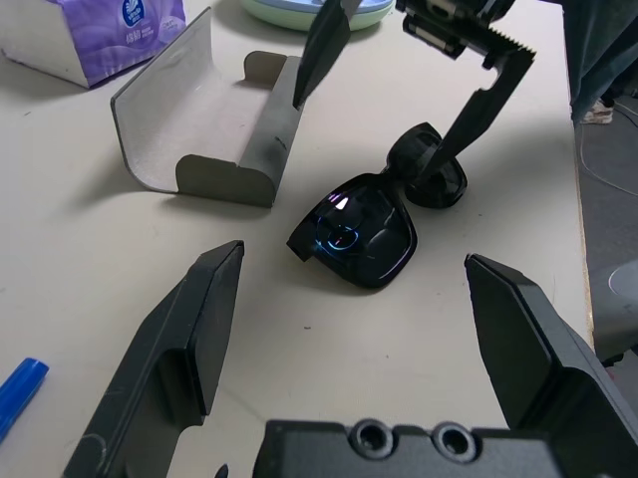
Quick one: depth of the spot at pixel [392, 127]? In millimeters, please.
around 323 mm
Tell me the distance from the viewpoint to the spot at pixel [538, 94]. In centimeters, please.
around 39.2 cm
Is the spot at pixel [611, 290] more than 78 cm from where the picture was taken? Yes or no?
no
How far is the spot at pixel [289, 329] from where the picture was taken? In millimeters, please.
around 192 mm
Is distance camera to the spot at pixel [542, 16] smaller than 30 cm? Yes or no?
no
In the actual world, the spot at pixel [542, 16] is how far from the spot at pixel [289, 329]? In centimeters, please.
around 61.8 cm
